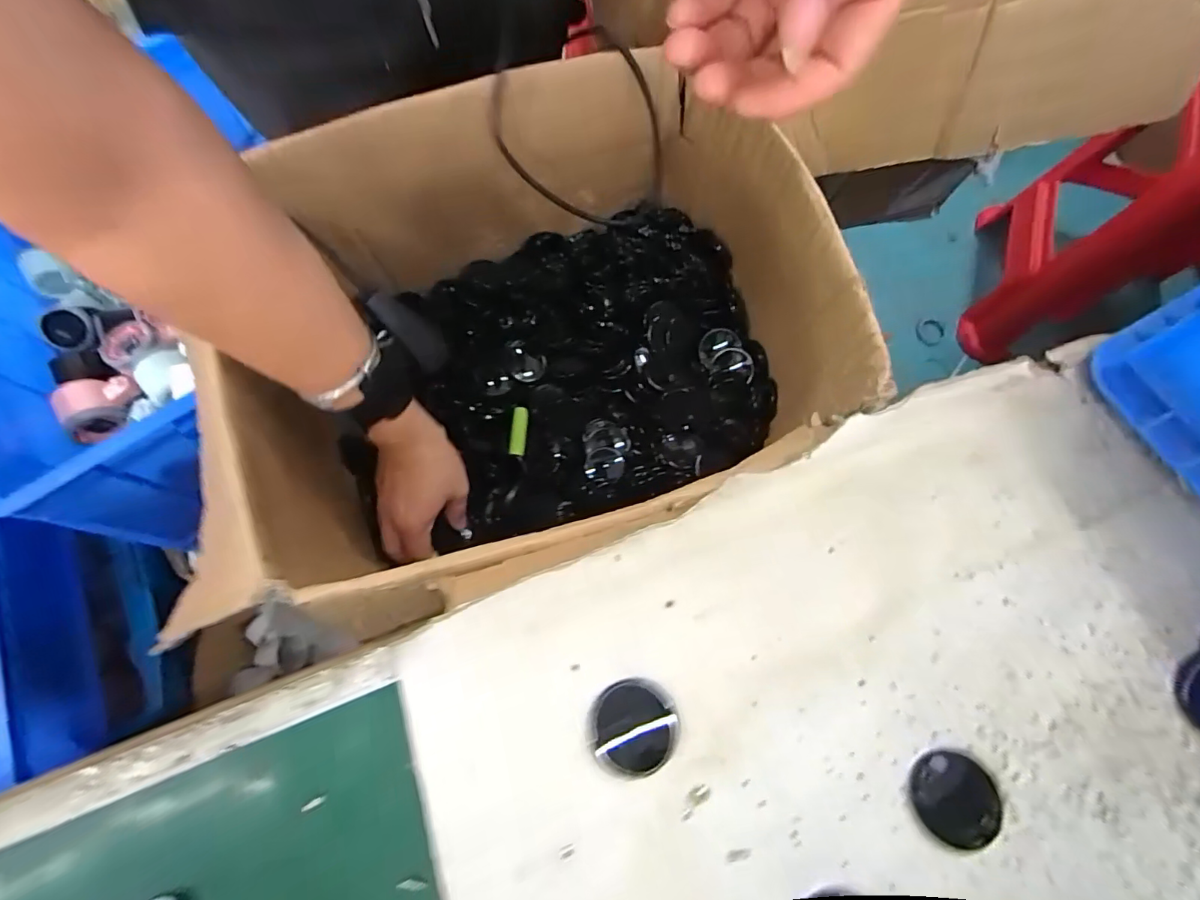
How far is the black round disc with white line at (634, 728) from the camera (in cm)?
22.8
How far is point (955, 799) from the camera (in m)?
0.222
